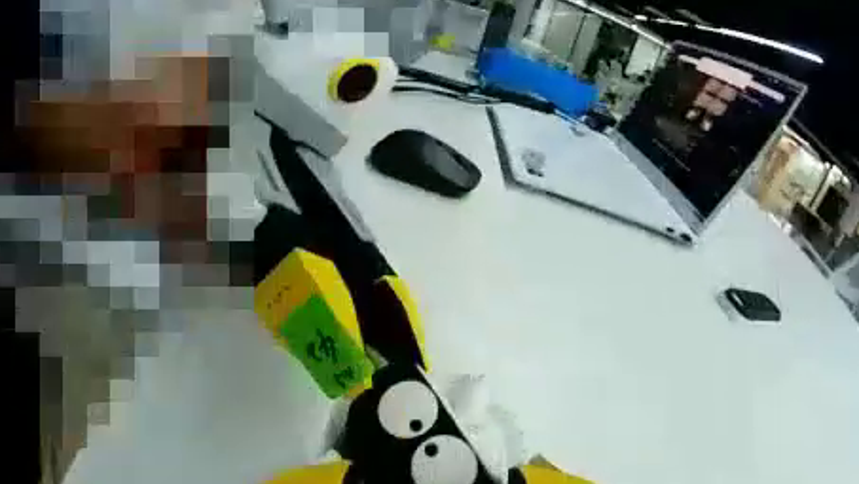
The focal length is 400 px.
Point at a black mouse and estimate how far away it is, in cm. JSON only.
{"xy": [406, 156], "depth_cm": 32.6}
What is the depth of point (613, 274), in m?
0.317
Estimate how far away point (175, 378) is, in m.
0.146
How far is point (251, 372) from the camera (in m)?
0.162
